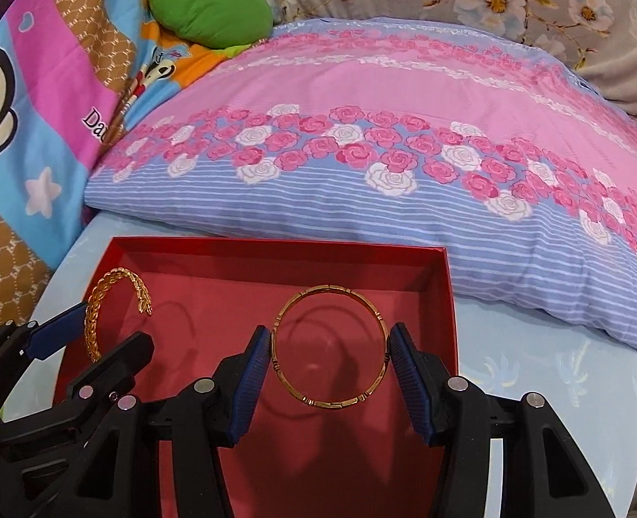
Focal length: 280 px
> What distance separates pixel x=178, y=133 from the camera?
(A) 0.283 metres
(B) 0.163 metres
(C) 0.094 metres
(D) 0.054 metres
(A) 0.283 metres
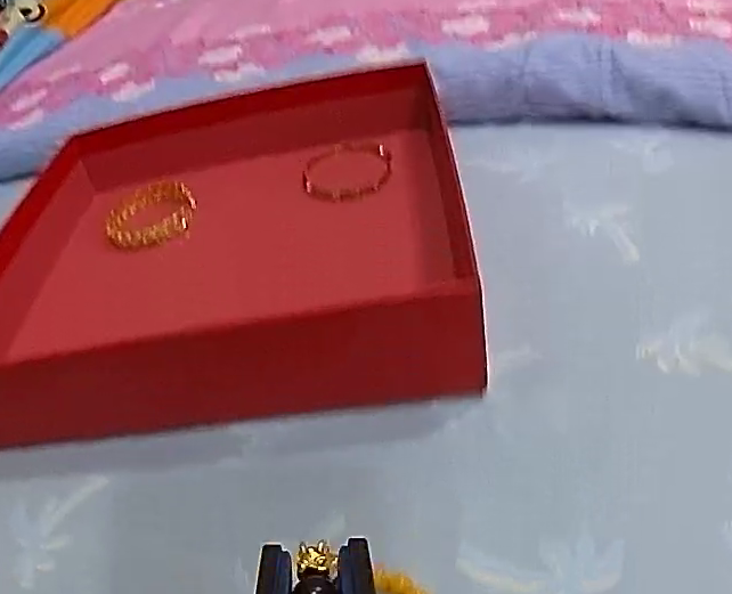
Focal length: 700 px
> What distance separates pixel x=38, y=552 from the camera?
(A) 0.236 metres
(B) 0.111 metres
(A) 0.236 metres
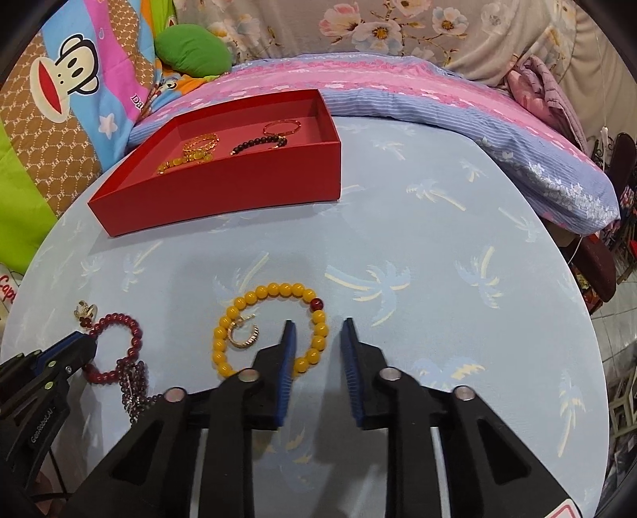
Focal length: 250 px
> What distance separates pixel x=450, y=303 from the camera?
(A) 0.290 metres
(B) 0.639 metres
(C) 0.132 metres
(C) 0.132 metres
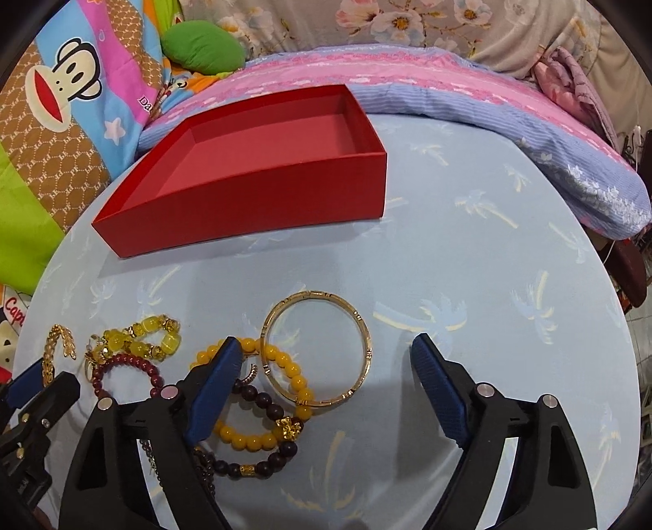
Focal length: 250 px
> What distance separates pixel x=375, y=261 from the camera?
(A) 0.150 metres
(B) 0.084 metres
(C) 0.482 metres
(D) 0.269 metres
(A) 0.150 metres
